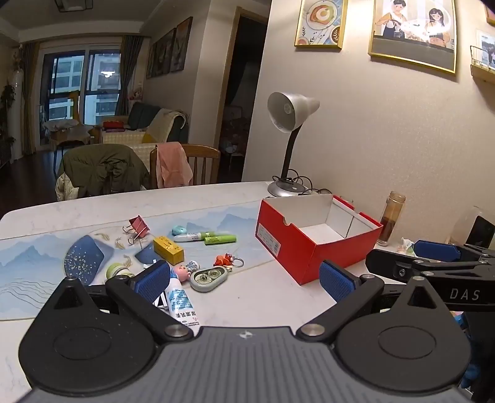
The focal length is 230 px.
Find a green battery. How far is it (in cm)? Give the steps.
Location: (224, 238)
Opposite edges: (204, 241), (236, 238)
Span in pixels = √((236 - 204)² + (241 - 238)²) = 32 px
True span ≈ 8.2 cm
Depth = focal length × true span / span in pixels = 230 × 8.2 / 32 = 58.9 cm
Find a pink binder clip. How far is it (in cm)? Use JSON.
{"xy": [138, 225], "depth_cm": 51.8}
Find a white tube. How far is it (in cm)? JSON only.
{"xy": [181, 309], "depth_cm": 34.4}
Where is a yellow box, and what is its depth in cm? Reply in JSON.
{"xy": [164, 246], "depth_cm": 47.7}
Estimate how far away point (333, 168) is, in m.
1.008
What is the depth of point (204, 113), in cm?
225.0
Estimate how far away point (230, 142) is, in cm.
382.6
